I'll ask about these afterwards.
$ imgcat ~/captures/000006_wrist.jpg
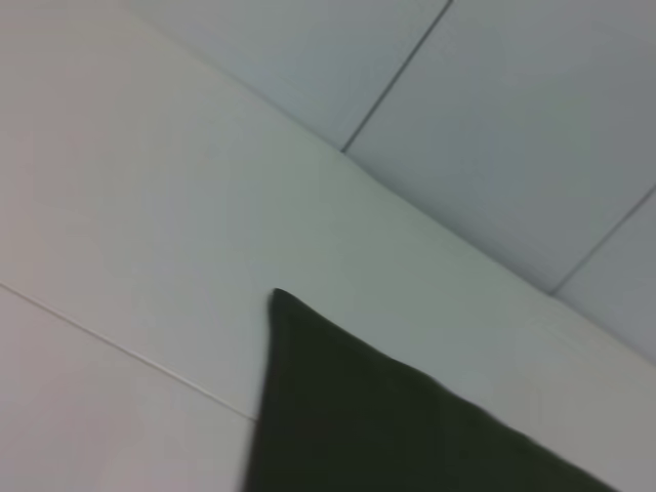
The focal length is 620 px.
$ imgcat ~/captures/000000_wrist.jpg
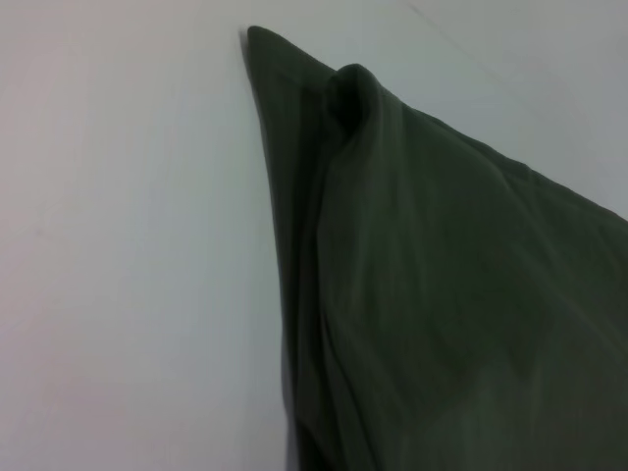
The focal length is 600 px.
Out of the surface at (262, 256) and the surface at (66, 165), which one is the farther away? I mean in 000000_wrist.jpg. surface at (262, 256)
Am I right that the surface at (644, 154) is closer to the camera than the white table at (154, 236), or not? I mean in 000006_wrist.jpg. No.
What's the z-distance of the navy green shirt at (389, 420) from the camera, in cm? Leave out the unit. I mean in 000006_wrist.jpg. 38.0
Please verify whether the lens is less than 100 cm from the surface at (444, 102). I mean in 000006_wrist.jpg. Yes.
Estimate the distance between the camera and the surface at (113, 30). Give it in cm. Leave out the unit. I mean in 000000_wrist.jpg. 21.7
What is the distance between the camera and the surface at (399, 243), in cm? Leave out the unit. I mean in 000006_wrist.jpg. 68.3
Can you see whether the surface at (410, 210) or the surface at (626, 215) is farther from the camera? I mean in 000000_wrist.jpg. surface at (626, 215)
